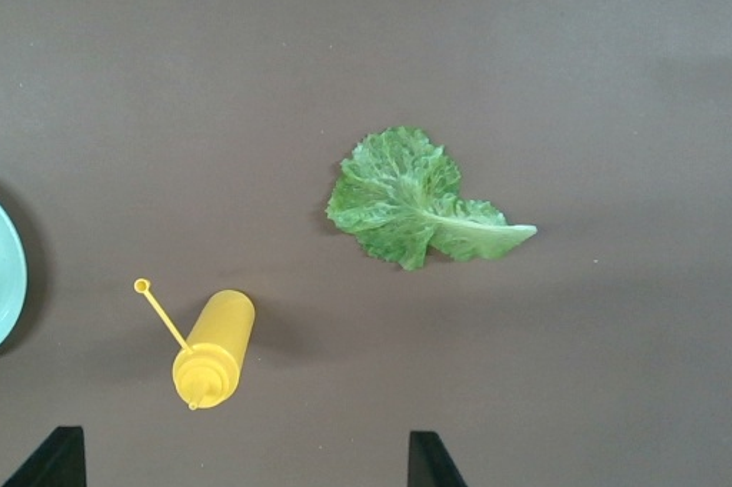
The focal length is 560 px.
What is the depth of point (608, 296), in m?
0.51
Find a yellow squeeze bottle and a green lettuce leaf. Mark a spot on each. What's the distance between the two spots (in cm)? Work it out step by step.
Yellow squeeze bottle: pixel (209, 360), depth ≈ 38.0 cm
Green lettuce leaf: pixel (393, 197), depth ≈ 48.5 cm
Gap across the image ≈ 19.0 cm
Depth gap = 48.5 − 38.0 = 10.5 cm
Straight-line distance = √(gap across the image² + depth gap²) = √(19.0² + 10.5²) = 21.7 cm
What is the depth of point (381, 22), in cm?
47.3
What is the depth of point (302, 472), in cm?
56.0
